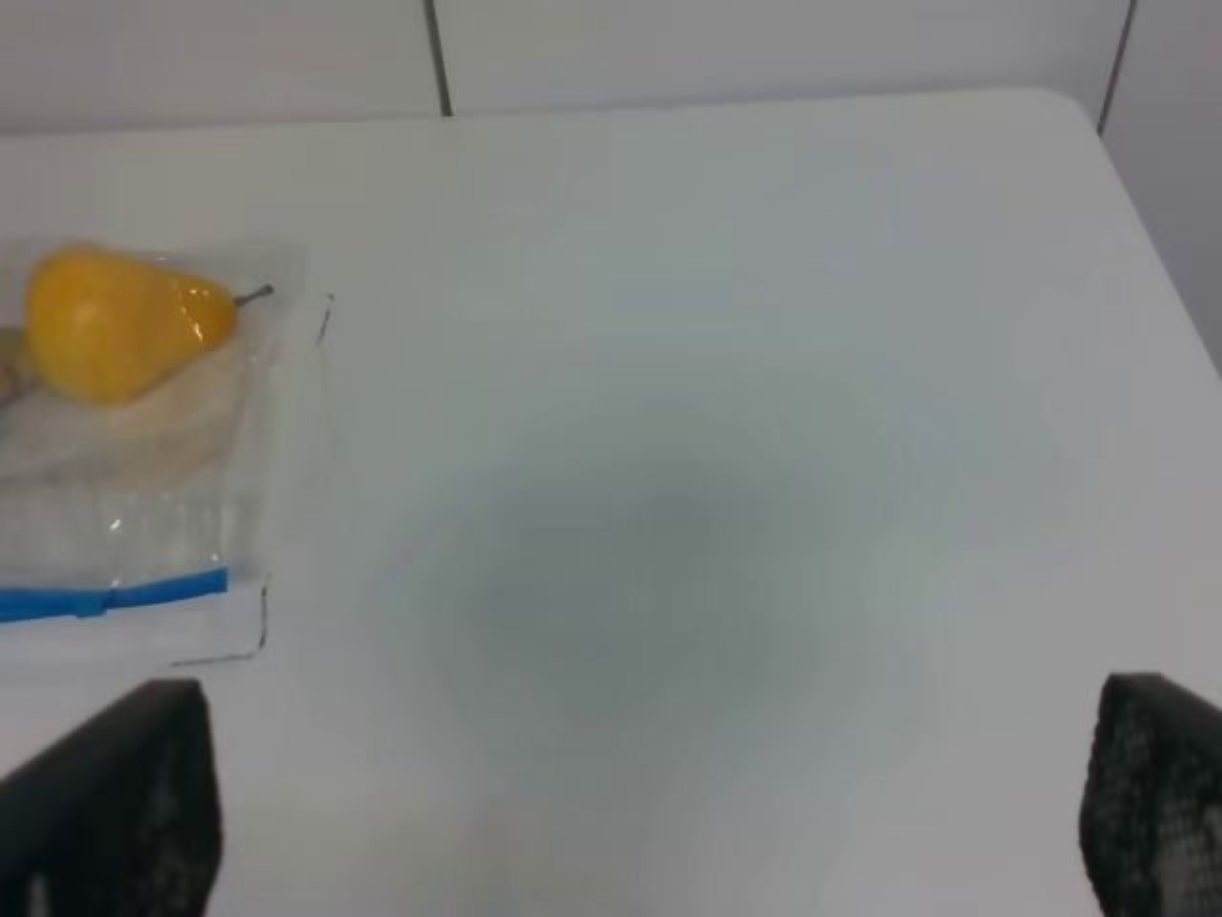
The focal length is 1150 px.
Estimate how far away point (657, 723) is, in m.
0.415
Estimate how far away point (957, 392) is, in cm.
51.1
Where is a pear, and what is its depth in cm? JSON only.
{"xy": [115, 325], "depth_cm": 51.7}
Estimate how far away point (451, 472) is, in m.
0.502
